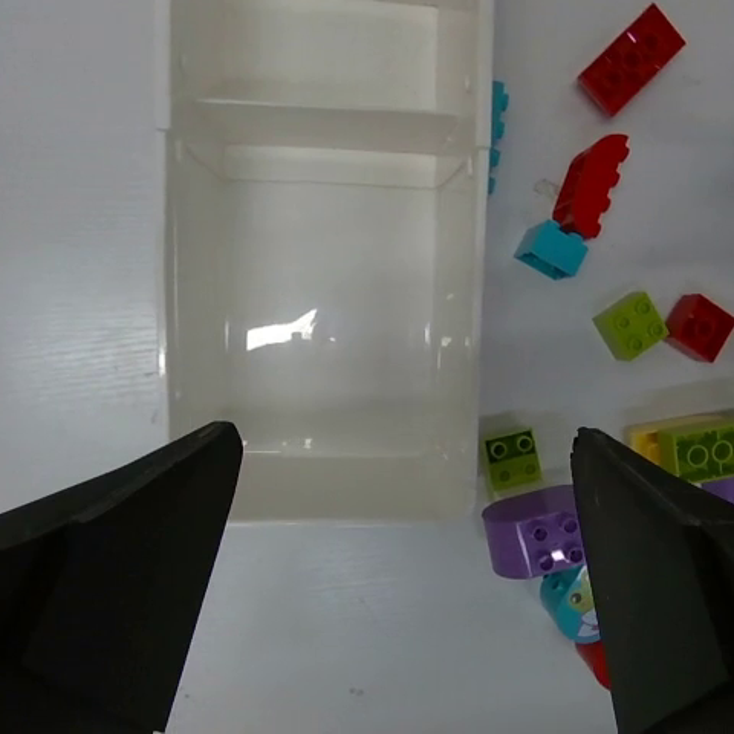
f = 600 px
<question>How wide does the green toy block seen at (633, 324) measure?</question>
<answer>Approx. 3.6 cm.</answer>
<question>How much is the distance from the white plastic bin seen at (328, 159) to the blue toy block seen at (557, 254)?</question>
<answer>Approx. 14.5 cm.</answer>
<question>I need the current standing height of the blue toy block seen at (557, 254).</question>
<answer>Approx. 3.1 cm.</answer>
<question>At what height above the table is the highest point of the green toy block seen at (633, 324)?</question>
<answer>Approx. 2.2 cm.</answer>
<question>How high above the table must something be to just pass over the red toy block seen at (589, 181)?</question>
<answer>Approx. 3.1 cm.</answer>
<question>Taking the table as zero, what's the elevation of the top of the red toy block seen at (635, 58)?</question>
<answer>Approx. 2.3 cm.</answer>
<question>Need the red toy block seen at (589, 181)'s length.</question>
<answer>Approx. 5.8 cm.</answer>
